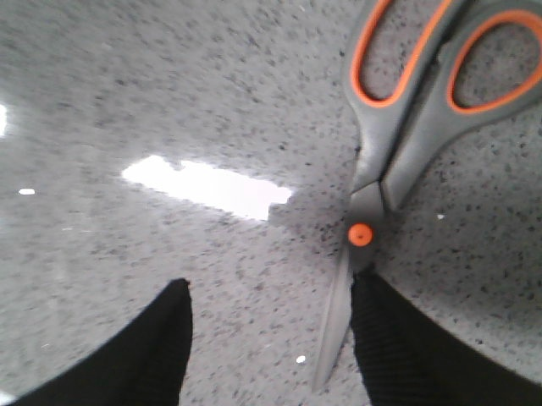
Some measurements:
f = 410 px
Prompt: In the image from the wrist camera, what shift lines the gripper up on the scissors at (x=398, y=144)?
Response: Right by 5.3 centimeters, up by 2.9 centimeters.

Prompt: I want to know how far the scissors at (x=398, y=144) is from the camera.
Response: Roughly 17.6 centimeters.

